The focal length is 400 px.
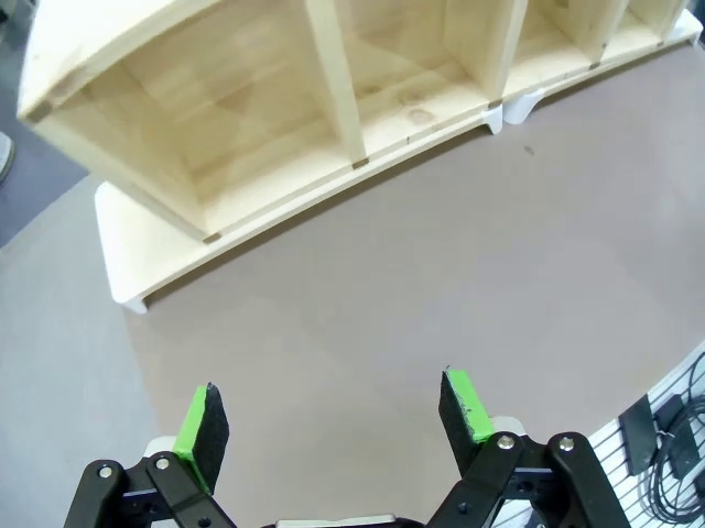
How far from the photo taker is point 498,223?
0.47 metres

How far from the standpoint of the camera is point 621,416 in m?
0.50

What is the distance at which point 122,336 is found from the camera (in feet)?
3.76

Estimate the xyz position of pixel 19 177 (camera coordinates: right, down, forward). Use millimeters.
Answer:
(-1633, -453, 1431)

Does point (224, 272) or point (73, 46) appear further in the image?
point (224, 272)

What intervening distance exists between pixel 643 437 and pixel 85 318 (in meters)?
1.57

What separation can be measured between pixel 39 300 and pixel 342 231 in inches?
56.39

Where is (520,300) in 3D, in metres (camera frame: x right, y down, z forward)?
(0.198, 0.037, 0.442)

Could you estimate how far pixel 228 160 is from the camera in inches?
18.03

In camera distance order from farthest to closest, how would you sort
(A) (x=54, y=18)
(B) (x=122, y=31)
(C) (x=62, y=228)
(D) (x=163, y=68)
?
(C) (x=62, y=228) → (D) (x=163, y=68) → (A) (x=54, y=18) → (B) (x=122, y=31)

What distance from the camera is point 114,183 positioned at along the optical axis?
28.4 cm

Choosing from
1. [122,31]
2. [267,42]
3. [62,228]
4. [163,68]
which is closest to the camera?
[122,31]

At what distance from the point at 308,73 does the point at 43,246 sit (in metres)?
1.51

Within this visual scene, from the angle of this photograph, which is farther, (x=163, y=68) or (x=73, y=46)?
(x=163, y=68)

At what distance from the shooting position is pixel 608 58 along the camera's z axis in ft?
1.41

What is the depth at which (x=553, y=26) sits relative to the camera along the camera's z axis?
0.45 meters

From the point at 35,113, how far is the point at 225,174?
27.7 centimetres

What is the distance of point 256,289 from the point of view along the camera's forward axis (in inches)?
19.17

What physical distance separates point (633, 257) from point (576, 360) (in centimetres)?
16.1

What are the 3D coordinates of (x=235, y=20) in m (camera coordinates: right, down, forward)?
(-0.135, -0.288, 0.384)

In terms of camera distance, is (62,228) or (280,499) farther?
(62,228)

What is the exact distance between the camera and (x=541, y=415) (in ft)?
1.33

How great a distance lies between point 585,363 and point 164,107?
616 millimetres
